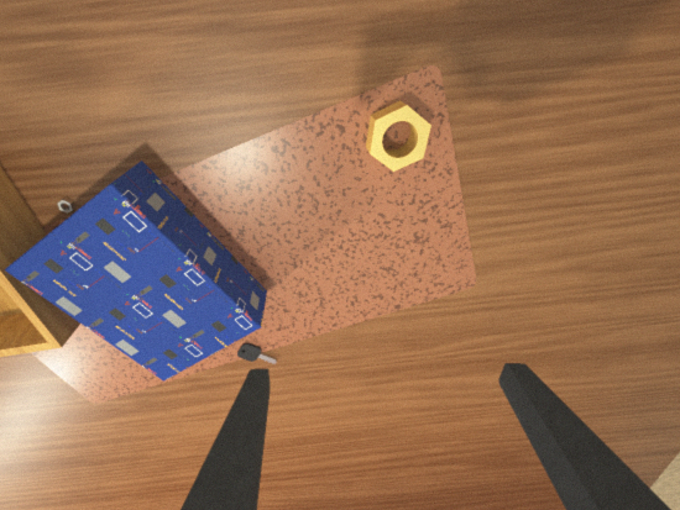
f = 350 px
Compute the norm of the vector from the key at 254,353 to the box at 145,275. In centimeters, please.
15.5 centimeters.
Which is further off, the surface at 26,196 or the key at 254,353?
The key at 254,353.
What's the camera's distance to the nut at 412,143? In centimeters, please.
25.7 centimeters.
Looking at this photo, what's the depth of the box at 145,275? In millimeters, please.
249 millimeters.
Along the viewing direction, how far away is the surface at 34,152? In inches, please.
9.7 inches.
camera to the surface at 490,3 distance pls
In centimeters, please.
22.8 centimeters.
